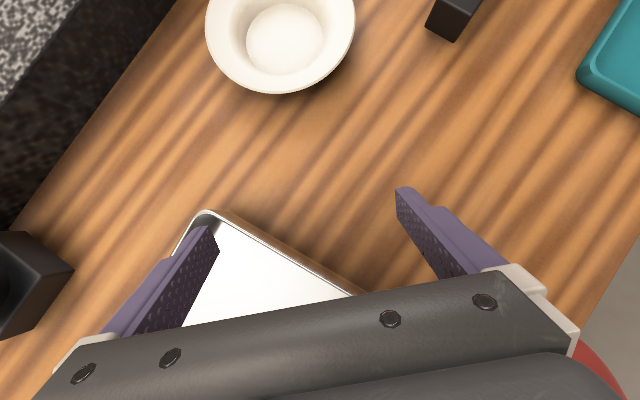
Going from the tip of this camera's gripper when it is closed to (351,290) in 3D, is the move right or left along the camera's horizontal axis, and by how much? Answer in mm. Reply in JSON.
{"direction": "right", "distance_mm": 29}

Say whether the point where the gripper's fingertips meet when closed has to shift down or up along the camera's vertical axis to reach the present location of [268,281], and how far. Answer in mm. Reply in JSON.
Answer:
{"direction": "down", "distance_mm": 48}

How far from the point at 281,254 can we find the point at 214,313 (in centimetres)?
8.0

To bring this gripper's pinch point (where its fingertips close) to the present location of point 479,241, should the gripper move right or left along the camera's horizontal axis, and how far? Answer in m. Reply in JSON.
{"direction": "right", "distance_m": 0.067}

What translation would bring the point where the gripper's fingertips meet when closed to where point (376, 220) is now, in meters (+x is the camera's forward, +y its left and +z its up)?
(0.038, -0.052, -0.003)

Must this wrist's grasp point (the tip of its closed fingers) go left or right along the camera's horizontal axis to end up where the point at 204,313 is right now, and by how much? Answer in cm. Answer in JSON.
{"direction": "left", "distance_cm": 7.6}

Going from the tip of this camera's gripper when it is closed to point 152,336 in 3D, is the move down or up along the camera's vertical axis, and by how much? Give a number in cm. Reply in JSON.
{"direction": "down", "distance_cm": 2.2}

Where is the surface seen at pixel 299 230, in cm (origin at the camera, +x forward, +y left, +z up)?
(19.2, 1.6, -2.3)

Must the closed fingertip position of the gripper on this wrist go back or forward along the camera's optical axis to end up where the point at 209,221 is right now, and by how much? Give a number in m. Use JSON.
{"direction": "forward", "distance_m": 0.029}

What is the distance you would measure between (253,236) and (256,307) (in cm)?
6.3

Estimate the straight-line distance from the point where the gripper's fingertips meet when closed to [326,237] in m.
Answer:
0.044

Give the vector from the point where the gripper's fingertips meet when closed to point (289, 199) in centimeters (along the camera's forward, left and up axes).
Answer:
(4.3, 1.4, 1.3)

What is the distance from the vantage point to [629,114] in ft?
0.615

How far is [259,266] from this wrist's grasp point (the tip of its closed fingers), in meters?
0.063

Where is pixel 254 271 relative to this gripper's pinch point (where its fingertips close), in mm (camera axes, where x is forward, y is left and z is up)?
(36, 39, -41)

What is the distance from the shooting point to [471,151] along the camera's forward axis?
7.51 inches

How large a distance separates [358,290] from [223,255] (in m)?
0.103

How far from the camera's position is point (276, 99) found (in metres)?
0.202

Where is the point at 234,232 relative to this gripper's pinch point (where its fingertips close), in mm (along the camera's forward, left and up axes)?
(39, 55, -12)

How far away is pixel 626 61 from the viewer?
0.188 m
